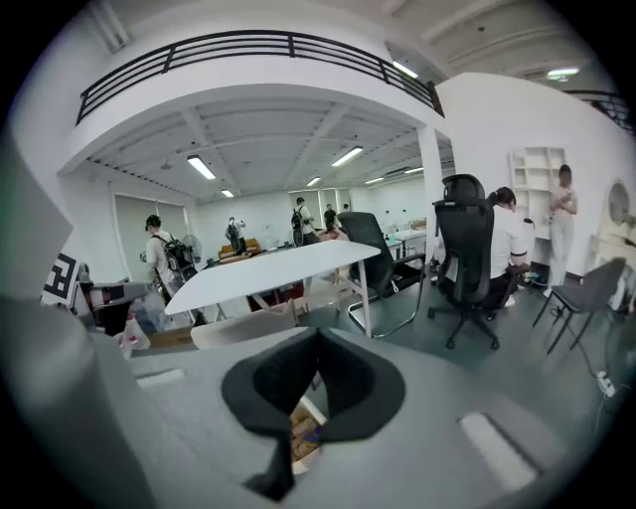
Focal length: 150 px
Prompt: Which is closest to the camera between the point at (392, 126) and the point at (374, 326)? Tell me briefly.
Response: That would be the point at (374, 326).

Prompt: Of the point at (421, 193) and the point at (288, 144), is the latter farther from the camera?
Response: No

Prompt: Range to the point at (325, 195)? Roughly is fine. Tell me briefly.
Response: Looks like 17 ft.

Prompt: What distance is there between the point at (374, 326) and the point at (325, 195)? Roughly is fine. Tell me briefly.
Response: 16 ft

Prompt: how far is the point at (288, 144) from the point at (421, 193) in real life
Roughly is fine. Tell me briefly.
Response: Estimated: 17 ft.

Prompt: Give the depth of the point at (451, 330) relative to the camera. Roughly is fine. Tell me briefly.
Response: That's 3 ft.

Prompt: Looking at this photo, what's the depth of the point at (451, 331)? Roughly is fine. Tell me briefly.
Response: Approximately 3 ft.

